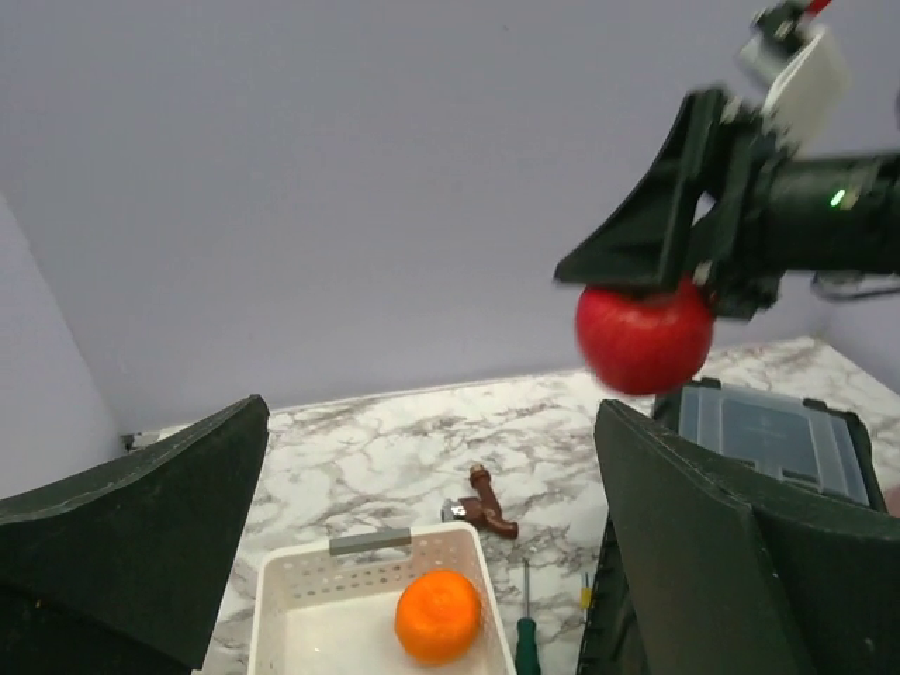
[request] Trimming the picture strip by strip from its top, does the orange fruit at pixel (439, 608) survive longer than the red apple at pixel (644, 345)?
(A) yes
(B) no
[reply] A
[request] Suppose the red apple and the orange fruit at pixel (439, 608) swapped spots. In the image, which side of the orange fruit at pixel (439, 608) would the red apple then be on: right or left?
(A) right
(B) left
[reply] B
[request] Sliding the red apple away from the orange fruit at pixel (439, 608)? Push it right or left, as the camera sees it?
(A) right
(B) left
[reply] A
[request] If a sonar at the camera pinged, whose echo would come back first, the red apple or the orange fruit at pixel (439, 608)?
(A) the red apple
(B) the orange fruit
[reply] A
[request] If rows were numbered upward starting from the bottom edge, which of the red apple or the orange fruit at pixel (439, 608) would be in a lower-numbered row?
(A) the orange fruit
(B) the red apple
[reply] A
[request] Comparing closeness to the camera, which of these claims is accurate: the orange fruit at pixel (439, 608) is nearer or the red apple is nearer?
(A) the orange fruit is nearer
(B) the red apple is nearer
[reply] B
